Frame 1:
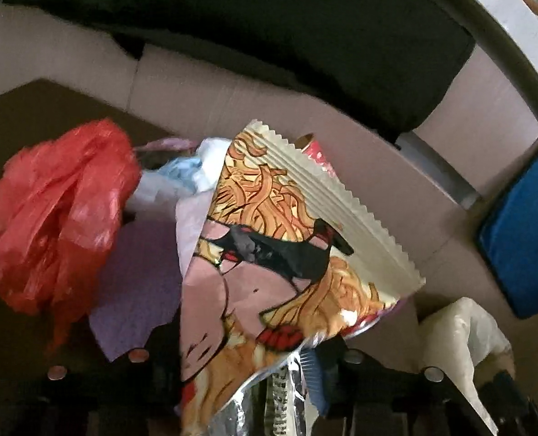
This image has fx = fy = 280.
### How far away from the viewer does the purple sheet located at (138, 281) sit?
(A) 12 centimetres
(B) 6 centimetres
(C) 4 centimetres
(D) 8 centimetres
(A) 12 centimetres

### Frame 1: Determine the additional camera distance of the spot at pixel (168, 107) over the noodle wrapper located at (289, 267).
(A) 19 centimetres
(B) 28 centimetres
(A) 19 centimetres

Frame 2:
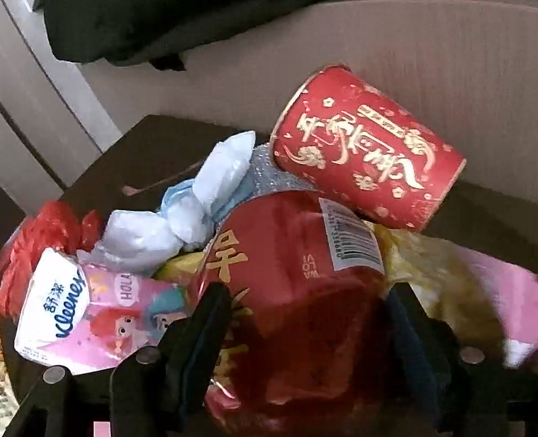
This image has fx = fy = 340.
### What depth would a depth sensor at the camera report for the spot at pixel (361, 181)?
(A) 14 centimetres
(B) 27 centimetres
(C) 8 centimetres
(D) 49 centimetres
(A) 14 centimetres

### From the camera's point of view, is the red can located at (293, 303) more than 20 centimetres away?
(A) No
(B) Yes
(A) No

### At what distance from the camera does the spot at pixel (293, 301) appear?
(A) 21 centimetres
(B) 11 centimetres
(B) 11 centimetres

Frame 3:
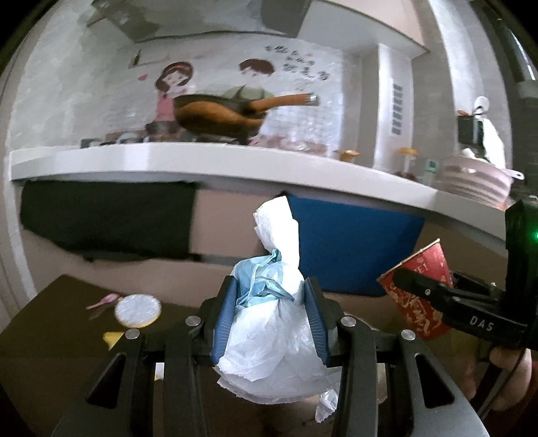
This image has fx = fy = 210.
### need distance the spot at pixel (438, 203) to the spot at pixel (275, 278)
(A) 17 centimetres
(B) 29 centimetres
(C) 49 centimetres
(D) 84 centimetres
(C) 49 centimetres

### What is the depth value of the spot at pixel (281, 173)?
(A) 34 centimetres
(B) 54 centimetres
(A) 34 centimetres

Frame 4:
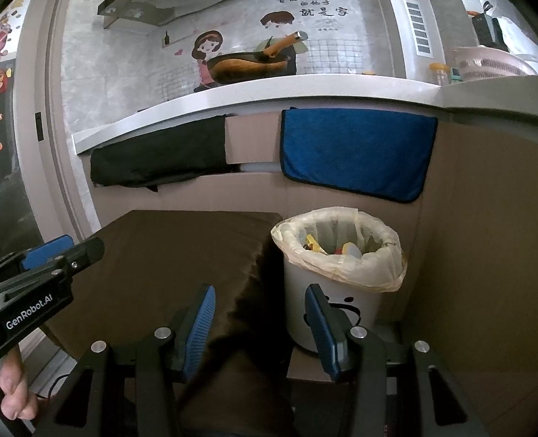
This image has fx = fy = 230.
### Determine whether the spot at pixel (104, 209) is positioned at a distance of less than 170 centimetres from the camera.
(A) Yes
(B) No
(A) Yes

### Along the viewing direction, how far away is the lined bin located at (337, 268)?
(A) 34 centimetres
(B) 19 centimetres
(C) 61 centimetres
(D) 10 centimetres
(A) 34 centimetres

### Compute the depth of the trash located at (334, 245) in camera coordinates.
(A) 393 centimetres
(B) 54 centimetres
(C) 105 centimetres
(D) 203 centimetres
(B) 54 centimetres

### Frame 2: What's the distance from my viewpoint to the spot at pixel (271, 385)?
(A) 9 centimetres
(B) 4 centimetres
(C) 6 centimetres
(A) 9 centimetres

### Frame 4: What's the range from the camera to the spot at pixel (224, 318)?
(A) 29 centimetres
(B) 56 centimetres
(A) 29 centimetres

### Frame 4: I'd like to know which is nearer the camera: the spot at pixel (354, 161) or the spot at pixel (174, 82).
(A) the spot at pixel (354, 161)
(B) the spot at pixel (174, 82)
(A) the spot at pixel (354, 161)

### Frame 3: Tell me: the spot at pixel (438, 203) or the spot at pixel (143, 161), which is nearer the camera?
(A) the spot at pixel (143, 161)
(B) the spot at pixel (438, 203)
(A) the spot at pixel (143, 161)

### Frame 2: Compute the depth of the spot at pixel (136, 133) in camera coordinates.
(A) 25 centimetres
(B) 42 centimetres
(B) 42 centimetres

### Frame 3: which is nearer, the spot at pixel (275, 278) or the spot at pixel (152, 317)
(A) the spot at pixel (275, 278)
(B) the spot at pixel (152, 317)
(A) the spot at pixel (275, 278)

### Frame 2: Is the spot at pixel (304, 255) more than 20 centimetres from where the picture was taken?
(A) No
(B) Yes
(A) No

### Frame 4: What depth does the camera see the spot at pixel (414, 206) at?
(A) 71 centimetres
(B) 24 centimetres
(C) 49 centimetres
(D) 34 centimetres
(C) 49 centimetres

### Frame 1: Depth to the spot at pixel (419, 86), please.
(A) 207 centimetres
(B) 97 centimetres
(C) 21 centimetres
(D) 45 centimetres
(C) 21 centimetres

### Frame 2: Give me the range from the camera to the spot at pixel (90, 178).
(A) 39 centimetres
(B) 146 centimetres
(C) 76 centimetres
(A) 39 centimetres

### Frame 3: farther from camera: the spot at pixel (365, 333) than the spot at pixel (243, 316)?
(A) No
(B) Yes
(A) No

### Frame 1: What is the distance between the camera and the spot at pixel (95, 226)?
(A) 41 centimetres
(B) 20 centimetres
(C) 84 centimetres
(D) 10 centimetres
(D) 10 centimetres

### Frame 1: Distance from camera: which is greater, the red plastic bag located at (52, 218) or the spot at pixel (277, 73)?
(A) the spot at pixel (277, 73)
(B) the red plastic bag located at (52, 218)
(A) the spot at pixel (277, 73)

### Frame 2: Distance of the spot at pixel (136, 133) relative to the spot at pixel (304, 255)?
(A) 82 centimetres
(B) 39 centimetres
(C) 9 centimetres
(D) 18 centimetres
(B) 39 centimetres

